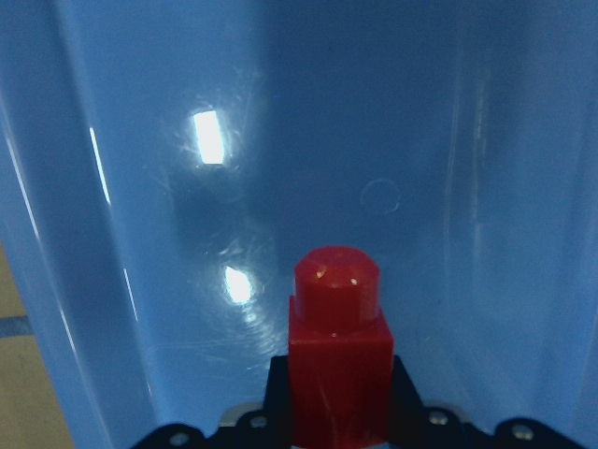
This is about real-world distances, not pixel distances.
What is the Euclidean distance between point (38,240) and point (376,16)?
137 mm.

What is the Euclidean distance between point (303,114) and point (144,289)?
98 mm.

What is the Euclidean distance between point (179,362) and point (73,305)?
59 mm.

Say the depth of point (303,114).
161 mm.

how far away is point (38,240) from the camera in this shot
143 mm.

